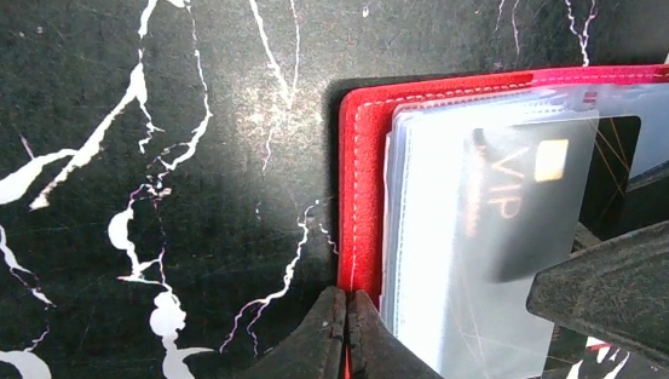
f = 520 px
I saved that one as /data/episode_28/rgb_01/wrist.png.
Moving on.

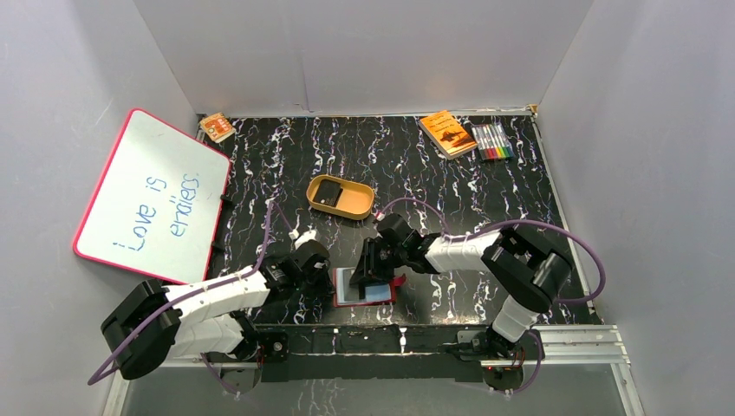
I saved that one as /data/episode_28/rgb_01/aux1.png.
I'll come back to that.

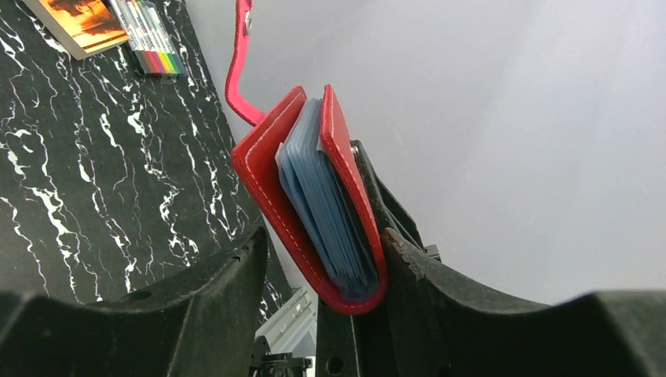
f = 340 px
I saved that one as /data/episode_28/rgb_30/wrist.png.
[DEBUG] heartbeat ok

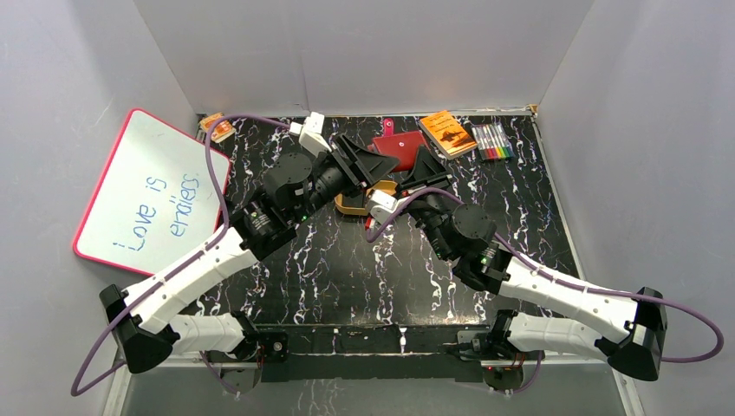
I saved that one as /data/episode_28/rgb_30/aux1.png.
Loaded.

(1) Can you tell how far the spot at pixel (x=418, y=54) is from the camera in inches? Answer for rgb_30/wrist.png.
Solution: 24.6
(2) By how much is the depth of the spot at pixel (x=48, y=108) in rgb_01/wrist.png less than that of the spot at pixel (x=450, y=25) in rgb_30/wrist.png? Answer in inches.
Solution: 19.5
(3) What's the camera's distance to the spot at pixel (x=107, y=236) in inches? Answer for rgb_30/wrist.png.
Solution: 17.7
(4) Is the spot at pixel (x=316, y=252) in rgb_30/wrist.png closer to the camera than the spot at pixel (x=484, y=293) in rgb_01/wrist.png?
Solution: yep
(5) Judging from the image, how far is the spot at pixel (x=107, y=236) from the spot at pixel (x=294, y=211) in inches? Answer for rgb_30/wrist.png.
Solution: 17.1
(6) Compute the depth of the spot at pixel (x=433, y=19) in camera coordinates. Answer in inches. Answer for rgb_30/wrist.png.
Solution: 23.9
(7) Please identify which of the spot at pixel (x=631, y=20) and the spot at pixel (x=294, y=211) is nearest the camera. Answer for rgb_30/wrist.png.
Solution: spot at pixel (x=294, y=211)
